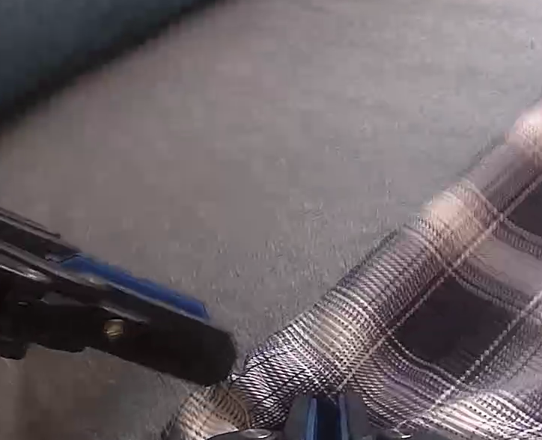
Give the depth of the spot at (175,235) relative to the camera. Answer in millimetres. ~246 millimetres.
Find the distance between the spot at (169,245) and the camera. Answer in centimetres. ~24.3 centimetres.
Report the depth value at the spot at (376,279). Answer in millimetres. ~188 millimetres.
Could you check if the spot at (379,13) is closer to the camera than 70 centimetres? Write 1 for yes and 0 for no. 1
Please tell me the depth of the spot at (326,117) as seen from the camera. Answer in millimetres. ~275 millimetres.
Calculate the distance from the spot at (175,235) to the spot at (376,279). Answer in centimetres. ~9.8 centimetres.
